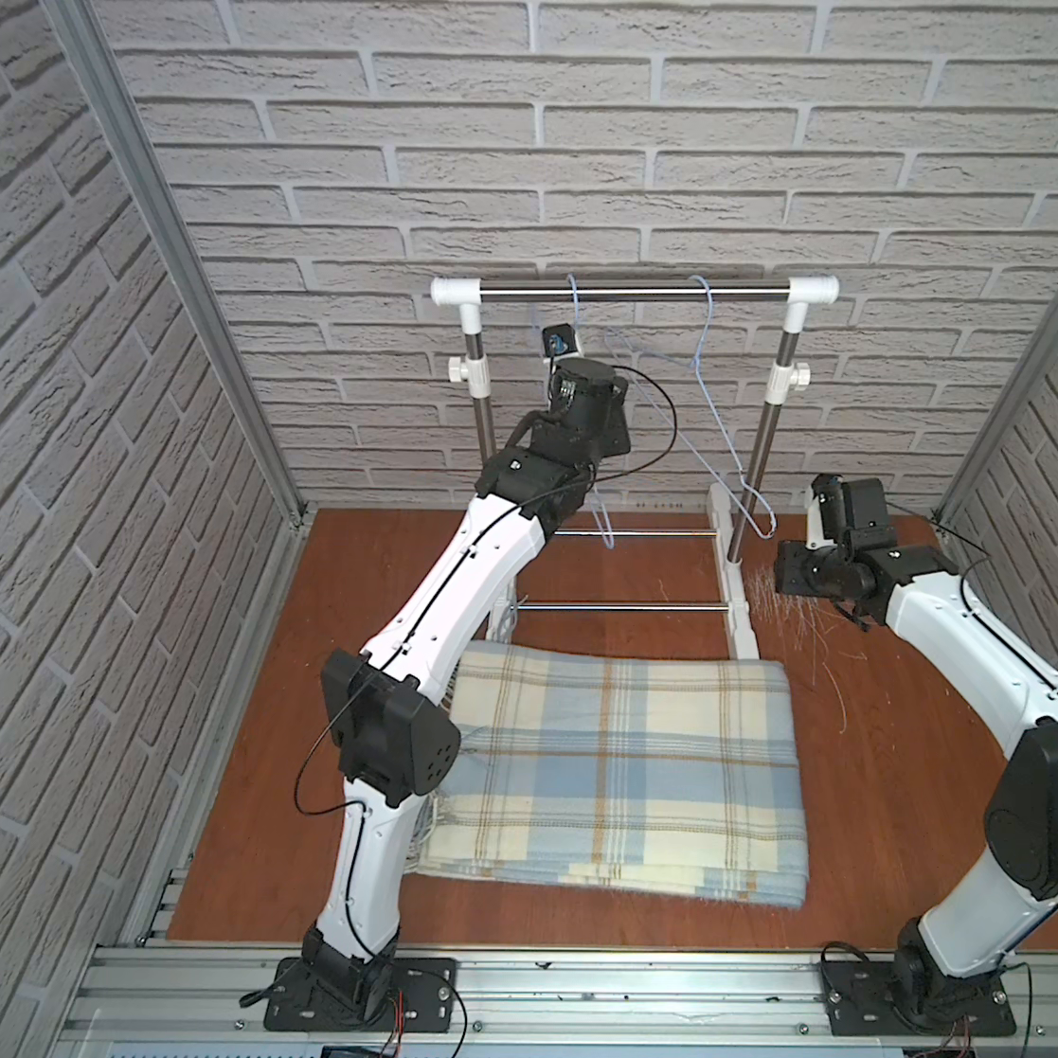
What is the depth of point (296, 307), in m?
0.97
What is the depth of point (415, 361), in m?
1.04
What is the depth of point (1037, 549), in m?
1.03
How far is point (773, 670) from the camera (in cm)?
95.7
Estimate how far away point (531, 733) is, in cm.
91.6
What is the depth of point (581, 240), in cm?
90.0
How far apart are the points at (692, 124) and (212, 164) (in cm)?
57.9
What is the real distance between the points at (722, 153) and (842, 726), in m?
0.76
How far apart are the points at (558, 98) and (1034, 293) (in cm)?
69.2
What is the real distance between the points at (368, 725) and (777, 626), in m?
0.70
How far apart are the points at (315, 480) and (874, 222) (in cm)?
96.4
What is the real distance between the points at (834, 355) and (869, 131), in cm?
30.0
